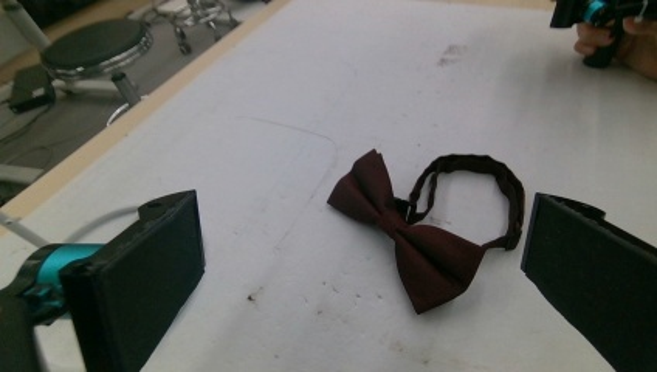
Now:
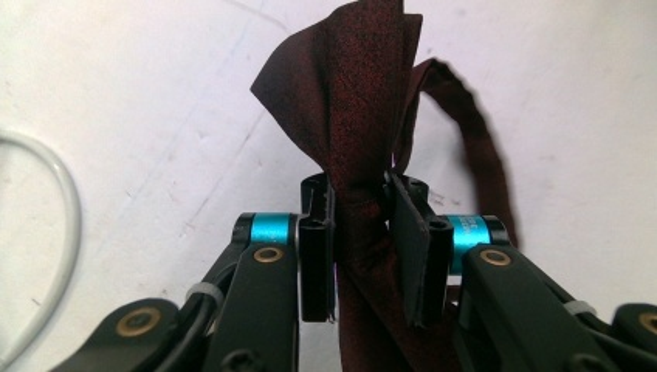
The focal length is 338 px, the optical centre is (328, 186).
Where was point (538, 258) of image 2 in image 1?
hidden
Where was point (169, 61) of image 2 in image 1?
[260, 160]
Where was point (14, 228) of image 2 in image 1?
hidden
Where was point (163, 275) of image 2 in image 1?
[258, 279]
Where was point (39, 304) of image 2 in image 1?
hidden
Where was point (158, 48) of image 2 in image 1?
[253, 154]
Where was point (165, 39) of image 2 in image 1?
[257, 149]
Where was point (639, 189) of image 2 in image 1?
hidden
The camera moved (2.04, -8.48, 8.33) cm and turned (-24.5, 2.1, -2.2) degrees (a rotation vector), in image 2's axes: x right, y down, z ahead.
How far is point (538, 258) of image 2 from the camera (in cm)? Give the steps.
In image 1: hidden, so can't triangulate
Depth by eye ≈ 15.3 cm
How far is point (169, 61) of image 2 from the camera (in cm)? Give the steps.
In image 1: (260, 160)
Lens distortion: small
Without the rotation = (260, 160) rotated by (24.5, -2.1, 2.2) degrees = (240, -5)
Parallax in x = 240 − 169 = 71 px
Pixels from centre = 240 − 328 = -88 px
Depth = (focal length × move right − pixels from centre × move ahead) ÷ parallax = (338 × 2.04 − (-88) × 8.33) ÷ 71 = (689.52 − (-733.04)) ÷ 71 = 1422.56 ÷ 71 = 20.0 cm
